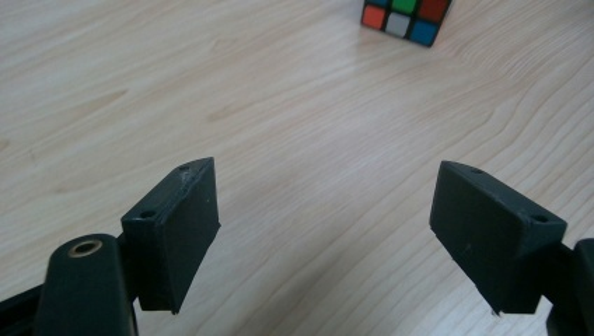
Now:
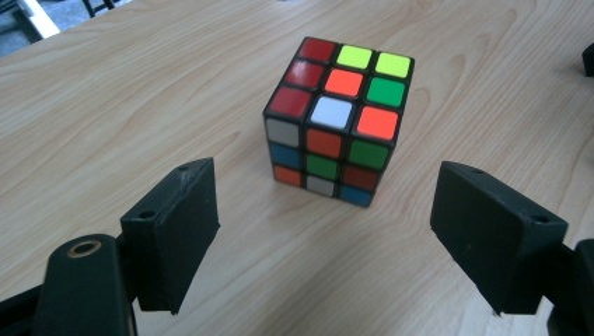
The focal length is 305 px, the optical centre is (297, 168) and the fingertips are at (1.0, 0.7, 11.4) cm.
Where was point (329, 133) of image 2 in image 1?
out of view
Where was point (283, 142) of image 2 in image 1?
out of view
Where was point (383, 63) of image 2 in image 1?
out of view
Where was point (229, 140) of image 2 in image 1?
[324, 0]
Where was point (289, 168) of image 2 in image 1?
[377, 6]
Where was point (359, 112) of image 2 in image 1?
out of view
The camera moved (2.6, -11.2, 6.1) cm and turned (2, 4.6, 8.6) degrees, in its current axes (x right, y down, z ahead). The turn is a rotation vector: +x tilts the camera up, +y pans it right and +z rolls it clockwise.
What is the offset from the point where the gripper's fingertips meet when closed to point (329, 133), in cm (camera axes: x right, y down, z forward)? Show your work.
Match in image 1: out of view, so can't triangulate
Estimated depth ≈ 12.5 cm
Right of the camera = (x - centre x) × depth / focal length = (329 - 297) × 12.5 / 305 = 1.3 cm
Down from the camera = (y - centre y) × depth / focal length = (133 - 168) × 12.5 / 305 = -1.4 cm
Offset = (right, down, depth) - fingertips = (1.3, -1.4, 12.5) - (1.0, 0.7, 11.4) = (0.3, -2.1, 1.1) cm
Would the fingertips close on that exact spot? no
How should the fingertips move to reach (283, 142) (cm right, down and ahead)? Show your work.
Match in image 1: out of view, so can't triangulate
Estimated depth ≈ 14.1 cm
Right of the camera = (x - centre x) × depth / focal length = (283 - 297) × 14.1 / 305 = -0.6 cm
Down from the camera = (y - centre y) × depth / focal length = (142 - 168) × 14.1 / 305 = -1.2 cm
Offset = (right, down, depth) - fingertips = (-0.6, -1.2, 14.1) - (1.0, 0.7, 11.4) = (-1.6, -1.9, 2.7) cm
Would the fingertips close on that exact spot? no
